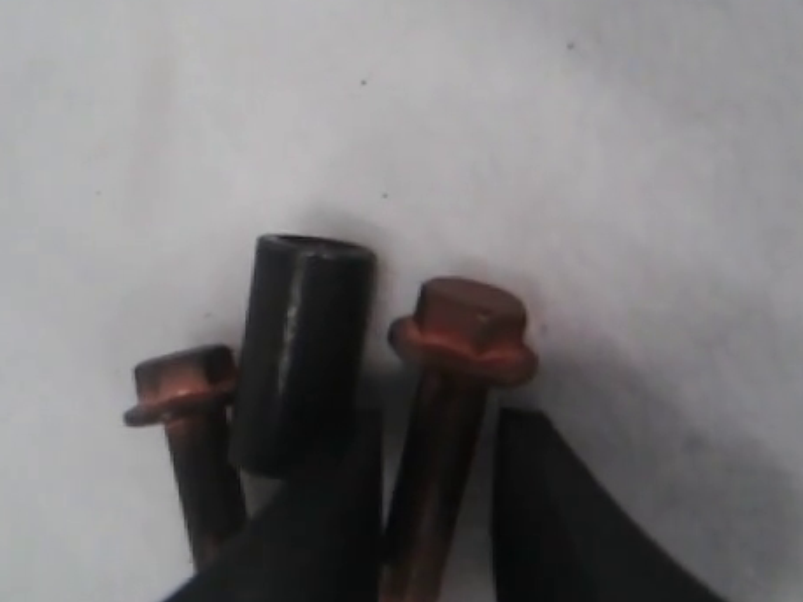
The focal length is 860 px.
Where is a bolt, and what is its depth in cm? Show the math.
Position in the image: (183, 388)
Endpoints: (177, 353), (189, 544)
Span in pixels = sqrt((189 - 177)**2 + (544 - 353)**2) = 191 px
Physical span ~ 2.8 cm
Depth = focal length * physical span / span in pixels = 860 * 2.8 / 191 = 12.6 cm
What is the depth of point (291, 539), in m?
0.083
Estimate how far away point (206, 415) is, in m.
0.121
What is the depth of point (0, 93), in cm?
15.9
